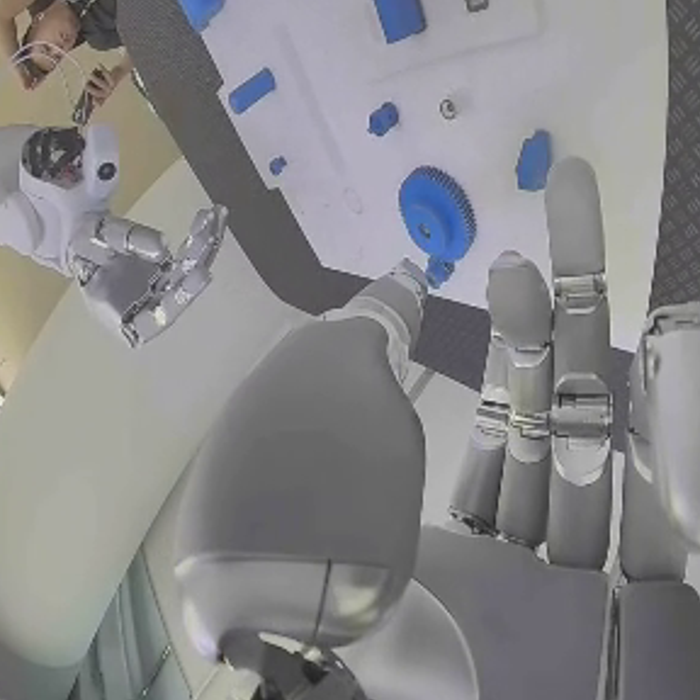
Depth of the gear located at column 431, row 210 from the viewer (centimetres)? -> Somewhere near 20.6cm.
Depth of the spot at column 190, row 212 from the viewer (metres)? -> Its depth is about 1.374m.
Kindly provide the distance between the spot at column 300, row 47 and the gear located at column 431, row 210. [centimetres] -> About 13.8cm, straight-line.
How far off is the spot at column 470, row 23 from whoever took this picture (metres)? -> That's 0.114m.
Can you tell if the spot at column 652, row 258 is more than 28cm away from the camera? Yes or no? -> no
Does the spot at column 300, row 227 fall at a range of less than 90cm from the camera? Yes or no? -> yes
